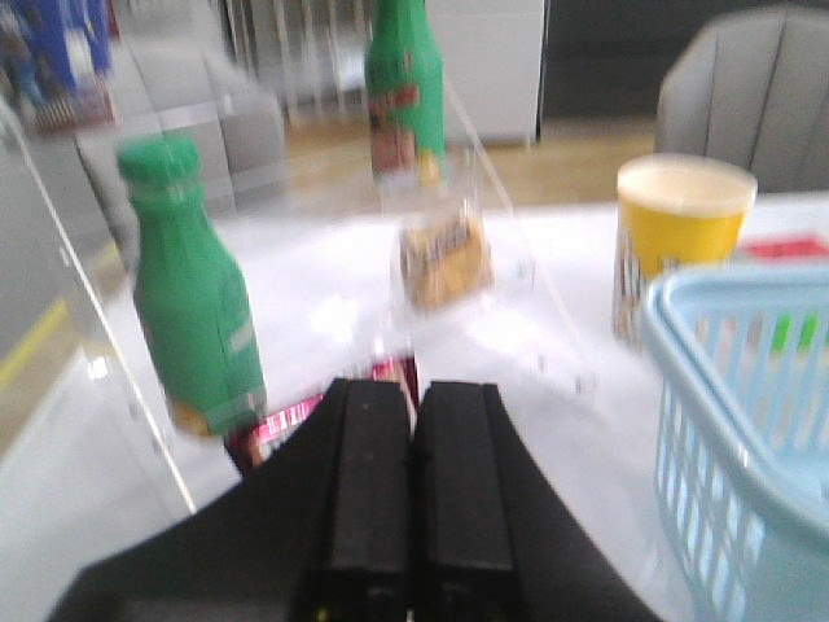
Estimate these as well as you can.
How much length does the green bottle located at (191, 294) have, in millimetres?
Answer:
190
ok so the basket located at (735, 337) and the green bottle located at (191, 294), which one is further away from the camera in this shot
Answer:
basket
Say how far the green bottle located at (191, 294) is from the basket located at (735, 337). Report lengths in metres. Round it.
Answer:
0.36
